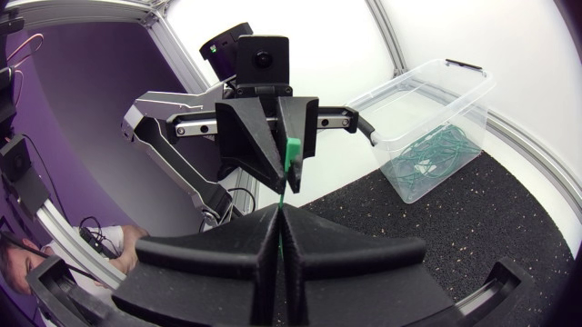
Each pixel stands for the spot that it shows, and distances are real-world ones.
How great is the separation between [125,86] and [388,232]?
2193 millimetres

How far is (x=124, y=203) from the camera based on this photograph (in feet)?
3.551

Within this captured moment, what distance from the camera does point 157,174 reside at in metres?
1.530

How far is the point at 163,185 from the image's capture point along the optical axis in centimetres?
154.1

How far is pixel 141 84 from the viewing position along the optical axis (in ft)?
5.629

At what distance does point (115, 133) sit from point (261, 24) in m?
1.409

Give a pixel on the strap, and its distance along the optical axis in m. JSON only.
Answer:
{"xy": [293, 147], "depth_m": 0.089}

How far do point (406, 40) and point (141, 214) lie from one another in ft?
5.911

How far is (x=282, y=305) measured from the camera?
0.994ft

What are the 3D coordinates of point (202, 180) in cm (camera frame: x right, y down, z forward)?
(-18.1, 6.1, 44.1)

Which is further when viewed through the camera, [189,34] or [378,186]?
[189,34]

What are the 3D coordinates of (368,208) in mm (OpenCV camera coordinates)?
(177, 113, 387)

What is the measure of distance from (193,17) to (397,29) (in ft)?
2.456

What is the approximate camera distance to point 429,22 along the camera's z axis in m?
0.385

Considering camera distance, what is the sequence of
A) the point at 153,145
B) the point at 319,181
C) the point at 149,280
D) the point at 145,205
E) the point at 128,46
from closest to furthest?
the point at 149,280 < the point at 153,145 < the point at 319,181 < the point at 145,205 < the point at 128,46

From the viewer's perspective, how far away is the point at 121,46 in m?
1.485

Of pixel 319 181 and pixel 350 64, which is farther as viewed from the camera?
pixel 350 64

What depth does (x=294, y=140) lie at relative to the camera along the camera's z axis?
0.090m
